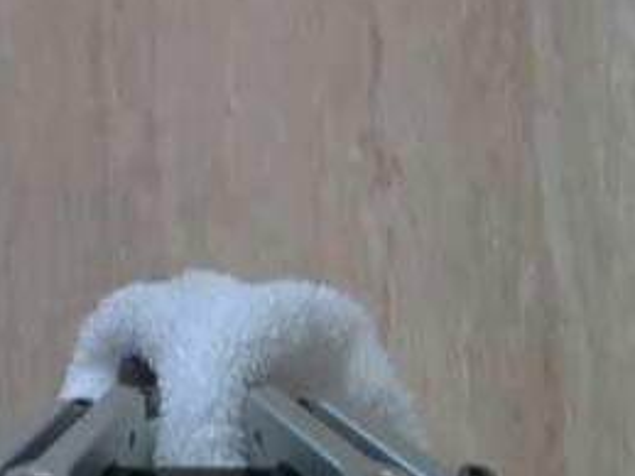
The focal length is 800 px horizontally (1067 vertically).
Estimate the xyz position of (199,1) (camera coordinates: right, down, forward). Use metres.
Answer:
(-0.051, -0.077, 0.336)

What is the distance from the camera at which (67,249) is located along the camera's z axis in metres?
0.333

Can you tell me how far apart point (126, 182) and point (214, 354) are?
176 millimetres

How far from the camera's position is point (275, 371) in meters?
0.181

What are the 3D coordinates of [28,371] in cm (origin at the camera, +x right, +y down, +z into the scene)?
(-12.5, 4.5, 33.2)

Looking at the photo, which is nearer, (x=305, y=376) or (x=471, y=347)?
(x=305, y=376)

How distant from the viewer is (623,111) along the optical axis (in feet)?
1.192

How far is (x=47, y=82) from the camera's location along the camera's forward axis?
1.075 ft

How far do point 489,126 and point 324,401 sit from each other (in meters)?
0.196

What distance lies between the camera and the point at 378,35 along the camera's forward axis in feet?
1.141

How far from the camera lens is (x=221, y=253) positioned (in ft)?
1.124

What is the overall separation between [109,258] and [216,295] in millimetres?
164

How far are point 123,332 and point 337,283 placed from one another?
0.537ft

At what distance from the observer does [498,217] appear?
14.12 inches

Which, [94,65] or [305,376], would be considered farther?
[94,65]

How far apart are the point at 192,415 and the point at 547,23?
245 mm

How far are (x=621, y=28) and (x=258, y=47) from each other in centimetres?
15.1

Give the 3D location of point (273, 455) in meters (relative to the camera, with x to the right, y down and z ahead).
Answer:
(-0.010, 0.032, 0.162)

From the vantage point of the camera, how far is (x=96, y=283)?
33.5 cm

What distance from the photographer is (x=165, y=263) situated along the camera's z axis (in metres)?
0.339
